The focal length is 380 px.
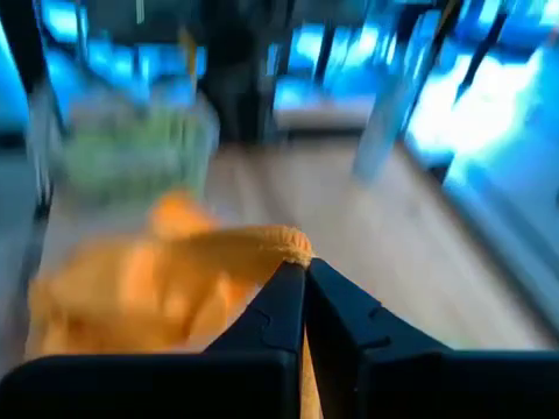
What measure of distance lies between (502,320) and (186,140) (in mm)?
555

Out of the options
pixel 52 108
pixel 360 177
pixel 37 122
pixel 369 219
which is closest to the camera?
pixel 37 122

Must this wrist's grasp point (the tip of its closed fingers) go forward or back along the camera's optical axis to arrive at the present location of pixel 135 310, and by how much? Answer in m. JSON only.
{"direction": "forward", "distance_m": 0.238}

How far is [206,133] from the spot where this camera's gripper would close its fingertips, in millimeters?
494

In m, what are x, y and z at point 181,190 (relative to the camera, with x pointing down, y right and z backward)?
(-0.031, -0.158, -0.606)

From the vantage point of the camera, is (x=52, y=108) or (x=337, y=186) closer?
(x=52, y=108)

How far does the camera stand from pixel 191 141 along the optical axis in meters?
0.551

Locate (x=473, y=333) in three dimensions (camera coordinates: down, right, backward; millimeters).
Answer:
(185, 289, -567)

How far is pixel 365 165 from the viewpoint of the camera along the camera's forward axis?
751 mm

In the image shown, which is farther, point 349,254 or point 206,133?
point 349,254

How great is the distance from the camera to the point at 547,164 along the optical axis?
2482 millimetres

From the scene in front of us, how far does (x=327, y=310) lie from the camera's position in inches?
2.99

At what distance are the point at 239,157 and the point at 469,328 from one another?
1.658 ft

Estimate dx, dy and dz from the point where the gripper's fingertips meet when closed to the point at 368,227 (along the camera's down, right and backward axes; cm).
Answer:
(1.4, 15.2, -57.8)

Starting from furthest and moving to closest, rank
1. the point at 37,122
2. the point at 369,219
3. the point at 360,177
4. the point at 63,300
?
the point at 360,177, the point at 369,219, the point at 37,122, the point at 63,300

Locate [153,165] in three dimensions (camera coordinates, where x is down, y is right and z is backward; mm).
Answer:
(-63, -182, -542)

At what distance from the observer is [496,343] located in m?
0.560

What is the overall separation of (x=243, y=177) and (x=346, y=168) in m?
0.221

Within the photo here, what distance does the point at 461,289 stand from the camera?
62.2cm

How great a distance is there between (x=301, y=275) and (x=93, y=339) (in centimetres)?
33.6

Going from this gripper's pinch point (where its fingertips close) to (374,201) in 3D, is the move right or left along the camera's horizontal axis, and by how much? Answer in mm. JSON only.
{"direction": "right", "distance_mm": 175}

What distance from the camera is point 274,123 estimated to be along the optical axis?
32.97 inches

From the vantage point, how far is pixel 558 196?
2.258 m

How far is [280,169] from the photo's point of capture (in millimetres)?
763

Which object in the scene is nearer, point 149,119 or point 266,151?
point 149,119

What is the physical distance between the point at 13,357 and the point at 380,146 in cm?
64.1

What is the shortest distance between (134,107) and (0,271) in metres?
0.312
